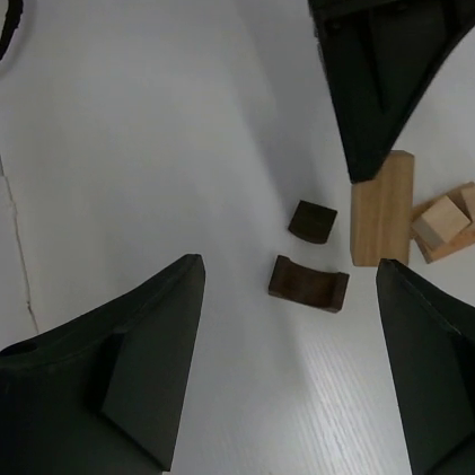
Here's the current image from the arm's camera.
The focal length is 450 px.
Do I correct left or right to get aligned with the dark brown block seen at x=305, y=286? Return JSON.
Answer:
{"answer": "right"}
How far should I advance the hand so its fingertips are level with the dark brown block seen at x=305, y=286 in mm? Return JSON.
Answer:
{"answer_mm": 110}
